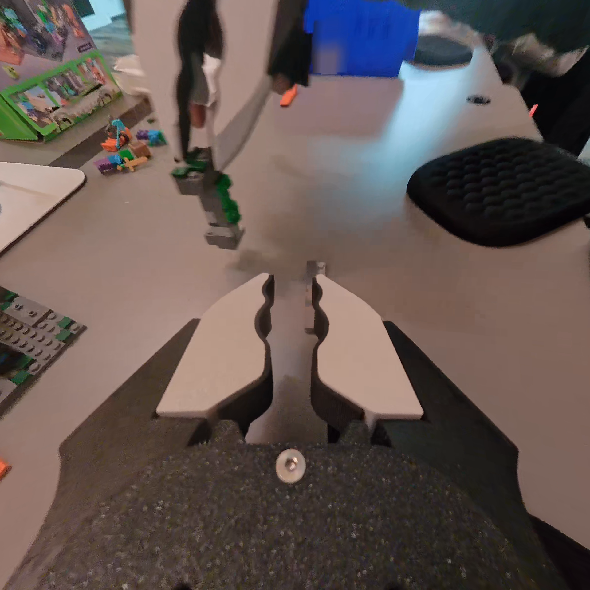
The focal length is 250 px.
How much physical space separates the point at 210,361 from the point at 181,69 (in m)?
0.15

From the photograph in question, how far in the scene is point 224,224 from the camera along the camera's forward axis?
18.0 centimetres

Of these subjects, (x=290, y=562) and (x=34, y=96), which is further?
(x=34, y=96)

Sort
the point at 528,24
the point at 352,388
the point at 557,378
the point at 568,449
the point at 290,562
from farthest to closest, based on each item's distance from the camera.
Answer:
the point at 528,24
the point at 557,378
the point at 568,449
the point at 352,388
the point at 290,562

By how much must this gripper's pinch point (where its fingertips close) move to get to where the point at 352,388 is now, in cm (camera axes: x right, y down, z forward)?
(1.7, 3.5, -7.5)

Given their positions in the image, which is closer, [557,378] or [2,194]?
[557,378]

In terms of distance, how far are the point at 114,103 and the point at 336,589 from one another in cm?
63.6

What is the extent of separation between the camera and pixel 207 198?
16.5 centimetres

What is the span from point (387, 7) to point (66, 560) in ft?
2.09

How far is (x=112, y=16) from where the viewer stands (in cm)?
405.7

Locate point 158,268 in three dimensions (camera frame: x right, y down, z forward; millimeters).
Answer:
(-121, -23, 219)

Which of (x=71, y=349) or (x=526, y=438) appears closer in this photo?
(x=526, y=438)

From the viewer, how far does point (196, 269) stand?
8.56 inches

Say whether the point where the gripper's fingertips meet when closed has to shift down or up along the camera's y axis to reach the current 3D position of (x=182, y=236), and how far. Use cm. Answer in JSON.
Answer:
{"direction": "up", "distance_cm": 4.8}

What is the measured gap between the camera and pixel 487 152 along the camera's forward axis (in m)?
0.27

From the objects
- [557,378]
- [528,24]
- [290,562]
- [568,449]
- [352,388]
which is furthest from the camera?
[528,24]

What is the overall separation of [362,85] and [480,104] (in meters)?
0.19

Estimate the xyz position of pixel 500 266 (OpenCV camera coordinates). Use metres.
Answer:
(0.174, -0.024, 0.210)

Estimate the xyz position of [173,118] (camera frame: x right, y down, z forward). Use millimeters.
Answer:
(-66, -95, 134)

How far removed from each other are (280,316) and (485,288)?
165 millimetres

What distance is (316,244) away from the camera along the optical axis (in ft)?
0.76

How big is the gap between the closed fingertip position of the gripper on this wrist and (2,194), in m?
0.37

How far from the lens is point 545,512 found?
0.12 meters

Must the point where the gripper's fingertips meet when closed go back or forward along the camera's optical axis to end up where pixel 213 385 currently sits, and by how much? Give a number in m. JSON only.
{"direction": "back", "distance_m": 0.075}

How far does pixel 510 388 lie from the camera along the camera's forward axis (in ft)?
0.51

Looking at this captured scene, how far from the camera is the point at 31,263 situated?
0.743 feet

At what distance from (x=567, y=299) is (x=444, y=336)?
106 mm
